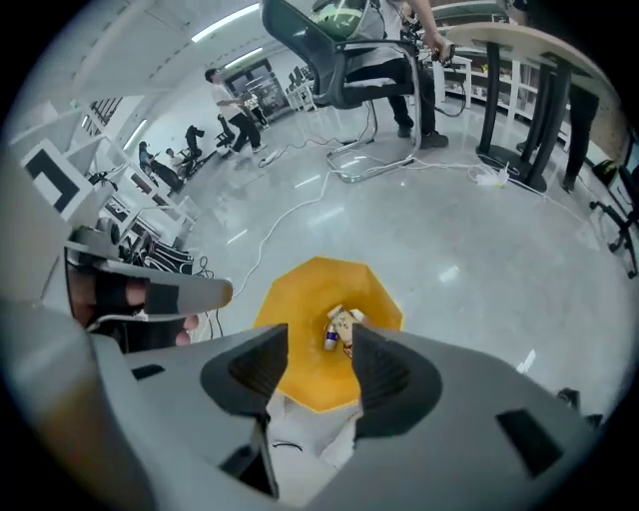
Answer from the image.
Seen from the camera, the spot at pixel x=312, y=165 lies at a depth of 1088 millimeters.
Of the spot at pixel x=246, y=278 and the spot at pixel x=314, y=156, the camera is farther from the spot at pixel x=314, y=156.
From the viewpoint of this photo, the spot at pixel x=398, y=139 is 937 millimeters away.
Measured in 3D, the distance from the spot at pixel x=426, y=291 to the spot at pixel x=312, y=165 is 1135 millimeters.
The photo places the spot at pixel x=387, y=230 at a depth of 572 millimeters.
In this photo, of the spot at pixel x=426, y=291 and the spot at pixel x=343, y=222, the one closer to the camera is the spot at pixel x=426, y=291.
